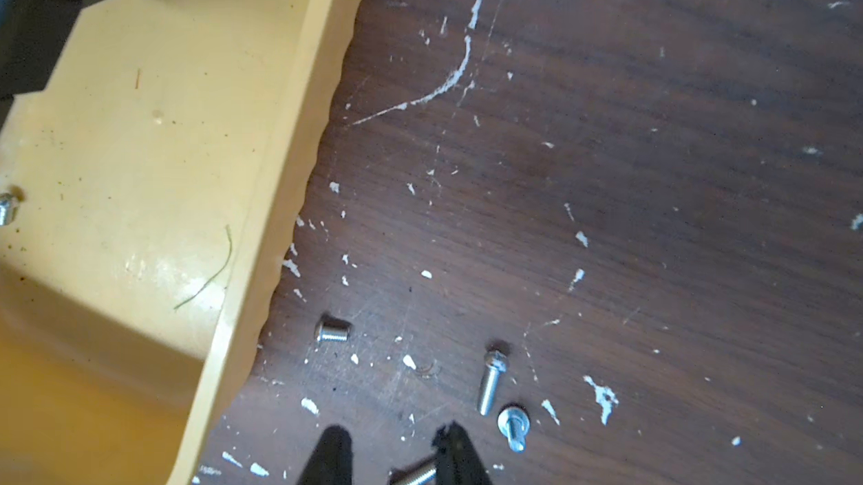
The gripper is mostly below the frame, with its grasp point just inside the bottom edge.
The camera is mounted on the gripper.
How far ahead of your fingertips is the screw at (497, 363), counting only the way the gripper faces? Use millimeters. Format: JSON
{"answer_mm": 70}
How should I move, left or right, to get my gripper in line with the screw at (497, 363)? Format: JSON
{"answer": "right"}
